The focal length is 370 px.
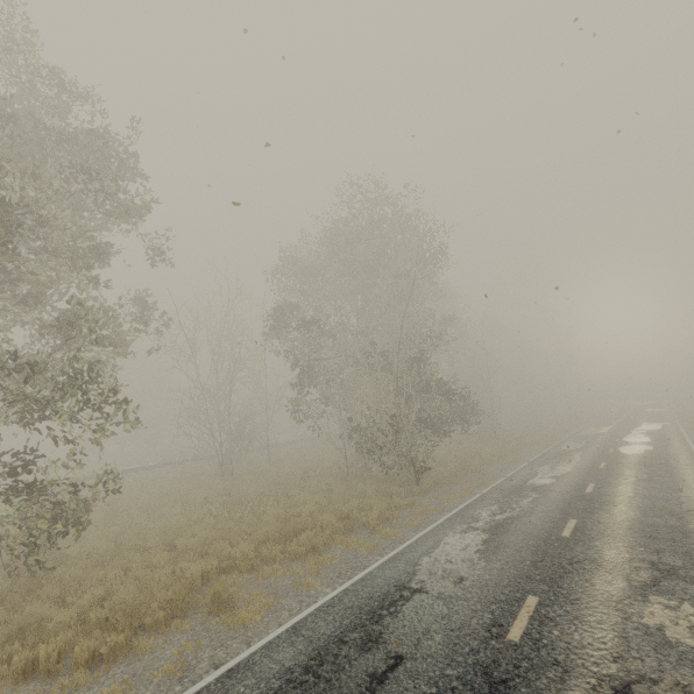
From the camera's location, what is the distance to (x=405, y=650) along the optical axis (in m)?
5.71

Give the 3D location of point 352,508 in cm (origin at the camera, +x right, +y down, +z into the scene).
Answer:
(17, 603, 1391)

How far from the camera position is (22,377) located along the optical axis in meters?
11.3

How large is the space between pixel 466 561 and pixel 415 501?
20.3 ft

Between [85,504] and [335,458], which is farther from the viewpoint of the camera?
[335,458]

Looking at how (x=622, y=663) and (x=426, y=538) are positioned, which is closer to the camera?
(x=622, y=663)

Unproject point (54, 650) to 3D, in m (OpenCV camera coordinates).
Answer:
(-5.15, 5.34, 6.42)

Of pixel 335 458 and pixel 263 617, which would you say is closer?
pixel 263 617

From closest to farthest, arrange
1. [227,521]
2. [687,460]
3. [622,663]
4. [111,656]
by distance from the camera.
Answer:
[622,663] < [111,656] < [227,521] < [687,460]

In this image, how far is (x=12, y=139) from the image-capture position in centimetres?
872

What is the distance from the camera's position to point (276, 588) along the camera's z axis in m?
8.70

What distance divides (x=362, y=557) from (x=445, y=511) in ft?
15.3

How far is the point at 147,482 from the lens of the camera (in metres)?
25.4

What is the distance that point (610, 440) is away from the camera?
2587 centimetres

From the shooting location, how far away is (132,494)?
21.0m

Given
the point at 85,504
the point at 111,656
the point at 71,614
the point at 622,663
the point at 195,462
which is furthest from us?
the point at 195,462

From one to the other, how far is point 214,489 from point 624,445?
24642 mm

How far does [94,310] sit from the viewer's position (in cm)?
742

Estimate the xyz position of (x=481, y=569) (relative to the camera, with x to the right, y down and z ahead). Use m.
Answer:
(2.92, 4.86, 8.18)

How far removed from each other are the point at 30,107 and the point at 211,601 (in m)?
14.3

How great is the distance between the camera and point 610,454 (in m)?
20.6

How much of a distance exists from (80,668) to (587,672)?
7582 mm
